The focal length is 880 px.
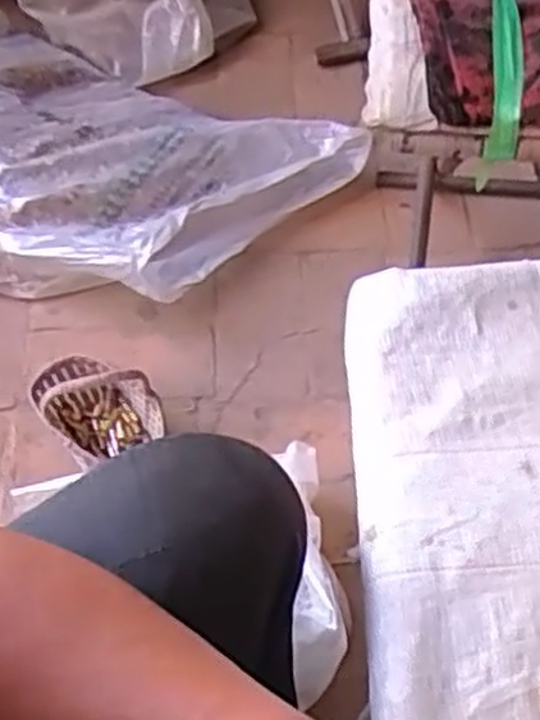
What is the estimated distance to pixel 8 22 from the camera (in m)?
1.33

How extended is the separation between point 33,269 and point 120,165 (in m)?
0.18

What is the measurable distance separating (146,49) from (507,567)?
1076 mm

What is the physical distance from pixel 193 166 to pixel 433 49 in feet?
1.25

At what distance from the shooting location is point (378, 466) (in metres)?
0.54

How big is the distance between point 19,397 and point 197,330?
0.24 meters

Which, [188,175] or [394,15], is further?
[188,175]

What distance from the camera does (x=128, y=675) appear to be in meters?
0.35

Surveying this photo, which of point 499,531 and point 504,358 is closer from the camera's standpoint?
point 499,531

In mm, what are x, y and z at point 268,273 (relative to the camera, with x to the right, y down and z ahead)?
(-2, -115, 1215)

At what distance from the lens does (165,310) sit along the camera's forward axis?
115.2 cm

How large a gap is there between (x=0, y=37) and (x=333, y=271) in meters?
0.58

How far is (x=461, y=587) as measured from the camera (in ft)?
1.65

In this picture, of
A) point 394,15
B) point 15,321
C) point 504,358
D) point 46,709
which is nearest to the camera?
point 46,709

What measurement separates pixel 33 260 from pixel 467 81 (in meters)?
0.56

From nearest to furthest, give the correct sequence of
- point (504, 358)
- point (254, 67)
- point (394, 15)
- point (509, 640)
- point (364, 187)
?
point (509, 640) < point (504, 358) < point (394, 15) < point (364, 187) < point (254, 67)

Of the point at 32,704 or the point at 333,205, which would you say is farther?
the point at 333,205

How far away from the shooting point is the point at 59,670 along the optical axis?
1.158ft

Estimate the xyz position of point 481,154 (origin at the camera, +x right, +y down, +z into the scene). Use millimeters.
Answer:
(220, -211, 936)

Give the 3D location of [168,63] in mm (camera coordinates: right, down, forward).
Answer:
(-150, -438, 1390)

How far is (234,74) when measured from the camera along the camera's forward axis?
1417 millimetres

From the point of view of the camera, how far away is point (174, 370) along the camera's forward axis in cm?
110.8

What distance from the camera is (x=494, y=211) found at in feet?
4.30
